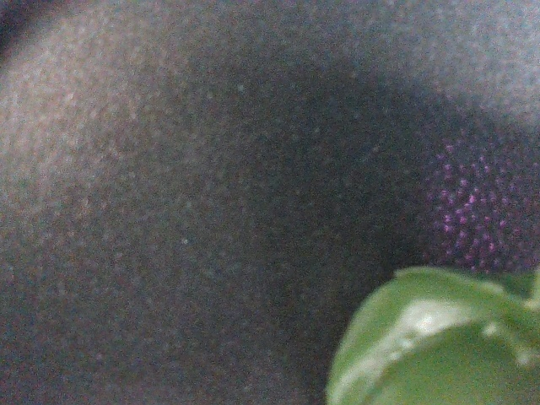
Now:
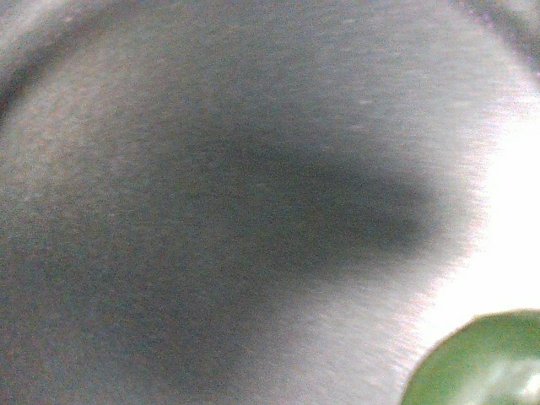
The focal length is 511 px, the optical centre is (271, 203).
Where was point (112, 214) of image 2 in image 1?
[182, 243]
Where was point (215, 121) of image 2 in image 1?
[369, 81]
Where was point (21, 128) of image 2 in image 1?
[25, 86]
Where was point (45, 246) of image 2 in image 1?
[61, 296]
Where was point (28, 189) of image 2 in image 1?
[34, 194]
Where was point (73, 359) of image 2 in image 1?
out of view
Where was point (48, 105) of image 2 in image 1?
[74, 45]
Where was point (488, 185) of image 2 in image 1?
out of view
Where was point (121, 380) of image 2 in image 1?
out of view
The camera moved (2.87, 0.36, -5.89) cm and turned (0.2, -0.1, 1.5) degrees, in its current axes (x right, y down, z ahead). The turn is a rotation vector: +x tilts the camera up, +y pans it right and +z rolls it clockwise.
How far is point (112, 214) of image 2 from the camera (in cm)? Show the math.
Same point in image 1: (182, 243)
Lens distortion: small
With the camera's turn undone = (182, 243) rotated by (-0.2, 0.1, -1.5) degrees = (184, 247)
Shift in x = 184 − 112 = 72 px
Pixels from centre = 184 − 271 = -87 px
Depth = (focal length × move right − pixels from centre × move ahead) / shift = (511 × 2.87 − (-87) × (-5.89)) / 72 = (1466.57 − 512.43) / 72 = 954.14 / 72 = 13.3 cm
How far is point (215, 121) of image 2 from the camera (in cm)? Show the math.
Same point in image 1: (369, 81)
Lens distortion: small
With the camera's turn undone = (369, 81) rotated by (-0.2, 0.1, -1.5) degrees = (367, 80)
Shift in x = 367 − 215 = 152 px
Pixels from centre = 367 − 271 = 96 px
Depth = (focal length × move right − pixels from centre × move ahead) / shift = (511 × 2.87 − 96 × (-5.89)) / 152 = (1466.57 − (-565.44)) / 152 = 2032.01 / 152 = 13.4 cm
